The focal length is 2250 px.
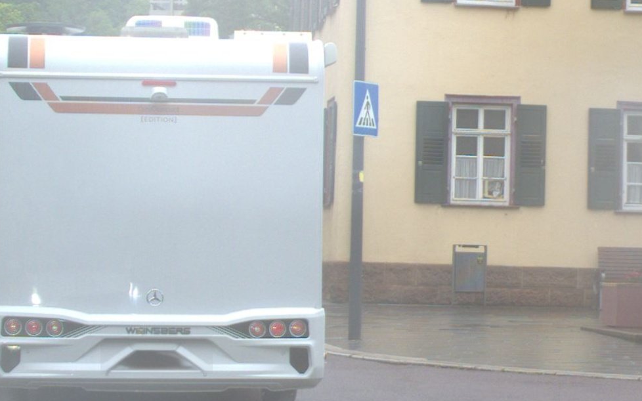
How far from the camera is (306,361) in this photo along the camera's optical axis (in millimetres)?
14585

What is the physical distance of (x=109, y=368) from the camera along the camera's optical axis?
47.4 ft

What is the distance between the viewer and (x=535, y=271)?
112ft

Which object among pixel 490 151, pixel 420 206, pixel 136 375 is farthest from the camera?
pixel 490 151

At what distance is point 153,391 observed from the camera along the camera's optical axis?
14460 mm

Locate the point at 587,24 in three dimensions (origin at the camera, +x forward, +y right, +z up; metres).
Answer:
(34.39, 4.08, 2.68)

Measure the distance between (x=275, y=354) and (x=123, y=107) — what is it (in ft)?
6.07

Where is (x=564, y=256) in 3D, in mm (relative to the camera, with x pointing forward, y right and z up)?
(34213, 3708, -851)

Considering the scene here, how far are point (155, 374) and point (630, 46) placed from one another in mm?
21139

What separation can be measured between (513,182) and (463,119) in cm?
124

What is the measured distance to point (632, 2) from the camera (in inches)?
1355

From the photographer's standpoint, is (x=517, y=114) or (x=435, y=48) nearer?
(x=435, y=48)

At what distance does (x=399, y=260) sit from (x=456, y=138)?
204 cm

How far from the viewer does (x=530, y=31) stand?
113ft

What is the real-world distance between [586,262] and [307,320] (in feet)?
65.9

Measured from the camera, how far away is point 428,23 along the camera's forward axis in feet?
112

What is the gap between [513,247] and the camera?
34.2 metres

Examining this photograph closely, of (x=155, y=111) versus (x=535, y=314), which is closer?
(x=155, y=111)

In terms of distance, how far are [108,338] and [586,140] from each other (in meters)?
20.7

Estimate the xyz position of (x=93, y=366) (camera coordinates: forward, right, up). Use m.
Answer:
(14.42, -1.45, -1.06)

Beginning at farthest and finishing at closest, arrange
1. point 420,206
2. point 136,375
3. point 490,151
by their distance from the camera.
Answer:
1. point 490,151
2. point 420,206
3. point 136,375

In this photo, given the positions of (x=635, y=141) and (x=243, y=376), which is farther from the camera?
(x=635, y=141)

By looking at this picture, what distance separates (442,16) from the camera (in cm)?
3425
